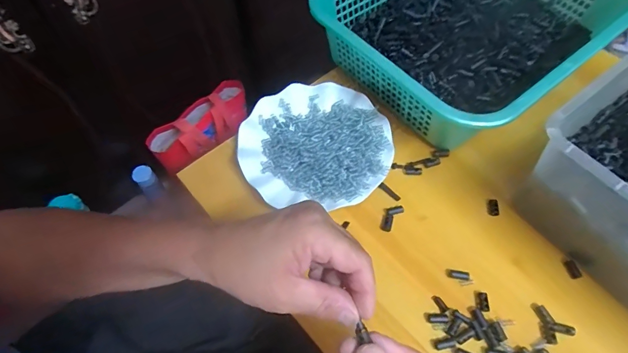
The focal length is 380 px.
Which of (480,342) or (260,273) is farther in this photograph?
(480,342)

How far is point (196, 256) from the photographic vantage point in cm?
26.8

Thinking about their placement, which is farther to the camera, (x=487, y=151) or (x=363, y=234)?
(x=487, y=151)

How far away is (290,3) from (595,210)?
74.3cm

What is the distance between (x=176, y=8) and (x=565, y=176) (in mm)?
675

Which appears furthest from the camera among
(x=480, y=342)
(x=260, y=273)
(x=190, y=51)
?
(x=190, y=51)

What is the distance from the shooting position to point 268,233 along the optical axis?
0.254m

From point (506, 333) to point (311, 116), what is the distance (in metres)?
0.326

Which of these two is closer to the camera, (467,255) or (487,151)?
(467,255)

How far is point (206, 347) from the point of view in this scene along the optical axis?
0.424 meters

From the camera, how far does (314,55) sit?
1018mm

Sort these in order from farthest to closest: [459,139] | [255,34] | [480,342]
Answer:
1. [255,34]
2. [459,139]
3. [480,342]

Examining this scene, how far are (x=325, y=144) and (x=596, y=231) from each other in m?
0.284

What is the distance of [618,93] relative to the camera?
0.445 metres

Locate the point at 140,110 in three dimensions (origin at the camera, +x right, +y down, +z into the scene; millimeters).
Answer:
(-390, -147, 858)

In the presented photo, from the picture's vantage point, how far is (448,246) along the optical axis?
1.376 feet

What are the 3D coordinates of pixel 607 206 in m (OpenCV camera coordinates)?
(0.271, 0.028, 0.353)

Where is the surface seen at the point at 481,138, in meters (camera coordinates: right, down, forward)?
(0.212, -0.048, 0.482)

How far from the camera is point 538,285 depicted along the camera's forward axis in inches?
15.64

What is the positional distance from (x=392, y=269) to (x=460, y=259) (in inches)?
2.94

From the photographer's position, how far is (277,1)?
85.6cm

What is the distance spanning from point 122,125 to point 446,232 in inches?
29.18

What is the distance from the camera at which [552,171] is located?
0.370 m
